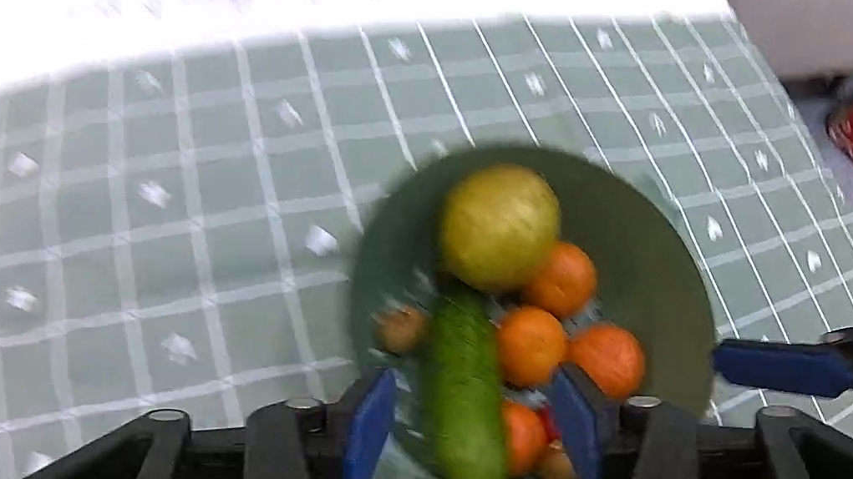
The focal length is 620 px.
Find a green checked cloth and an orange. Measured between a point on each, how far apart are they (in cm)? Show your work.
Green checked cloth: pixel (90, 196), depth ≈ 33.7 cm
Orange: pixel (563, 287), depth ≈ 35.4 cm
Difference in the image plane ≈ 29.5 cm
Depth difference = 35.4 - 33.7 = 1.7 cm
Straight-line distance = √(difference in the image plane² + depth difference²) = √(29.5² + 1.7²) = 29.5 cm
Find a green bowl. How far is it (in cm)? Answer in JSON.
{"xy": [652, 290], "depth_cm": 35.4}
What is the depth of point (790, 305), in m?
0.44
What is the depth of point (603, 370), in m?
0.33
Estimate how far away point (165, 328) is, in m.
0.32
